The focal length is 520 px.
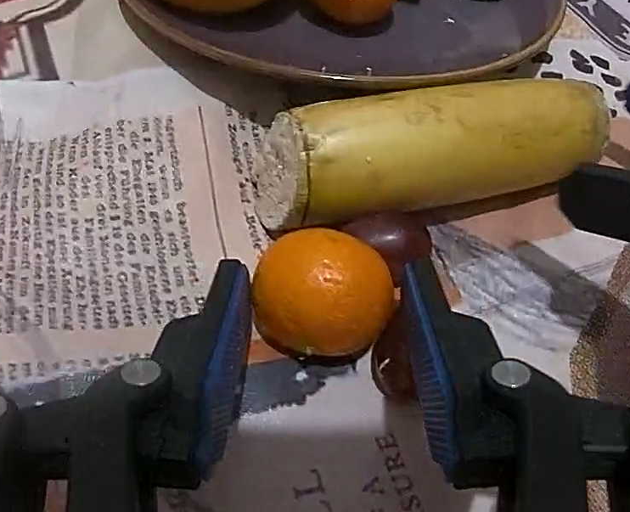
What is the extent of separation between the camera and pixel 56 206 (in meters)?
0.137

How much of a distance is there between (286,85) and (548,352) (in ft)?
0.396

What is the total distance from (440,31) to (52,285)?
16.1 centimetres

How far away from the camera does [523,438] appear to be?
6.9cm

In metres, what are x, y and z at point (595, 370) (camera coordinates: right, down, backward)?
(0.080, 0.037, -0.134)

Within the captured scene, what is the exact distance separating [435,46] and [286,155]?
0.266 feet

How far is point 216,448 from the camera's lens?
82mm

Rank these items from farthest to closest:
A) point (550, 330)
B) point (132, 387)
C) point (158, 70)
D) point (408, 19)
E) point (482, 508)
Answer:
point (408, 19)
point (158, 70)
point (550, 330)
point (482, 508)
point (132, 387)

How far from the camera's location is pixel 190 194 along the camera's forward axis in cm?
14.8

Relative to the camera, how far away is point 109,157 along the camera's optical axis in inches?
5.76

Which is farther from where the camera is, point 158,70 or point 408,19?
point 408,19

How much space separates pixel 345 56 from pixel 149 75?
0.220ft

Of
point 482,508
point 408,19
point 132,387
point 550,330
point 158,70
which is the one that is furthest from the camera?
point 408,19

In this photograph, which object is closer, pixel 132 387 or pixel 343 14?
pixel 132 387

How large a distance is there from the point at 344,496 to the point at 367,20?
0.153 metres

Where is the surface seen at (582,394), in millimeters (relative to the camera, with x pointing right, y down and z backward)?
(73, 42, -130)

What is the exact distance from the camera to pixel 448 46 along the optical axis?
0.570ft

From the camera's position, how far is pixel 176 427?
7.8 centimetres

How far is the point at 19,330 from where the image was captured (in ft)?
0.387

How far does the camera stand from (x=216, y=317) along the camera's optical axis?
0.326 feet

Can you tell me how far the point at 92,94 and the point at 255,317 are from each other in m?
0.091

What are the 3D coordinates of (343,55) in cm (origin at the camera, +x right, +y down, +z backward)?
(1.0, -6.7, -16.7)

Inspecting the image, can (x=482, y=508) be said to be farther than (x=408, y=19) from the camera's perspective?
No
